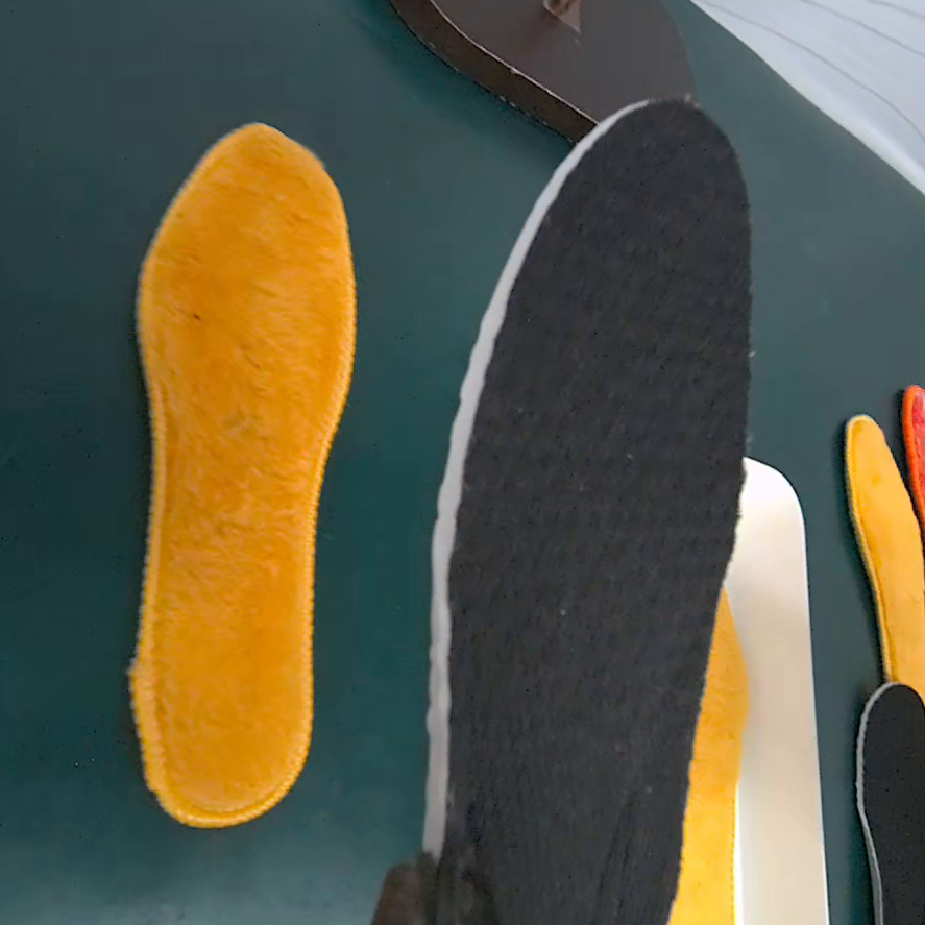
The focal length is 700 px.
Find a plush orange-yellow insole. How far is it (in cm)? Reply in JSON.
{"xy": [246, 281], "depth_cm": 25.5}
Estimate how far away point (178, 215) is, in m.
0.248
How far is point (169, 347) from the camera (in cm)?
23.5
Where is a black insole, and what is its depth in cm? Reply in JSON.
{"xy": [900, 806], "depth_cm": 43.1}
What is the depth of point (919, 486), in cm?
51.7
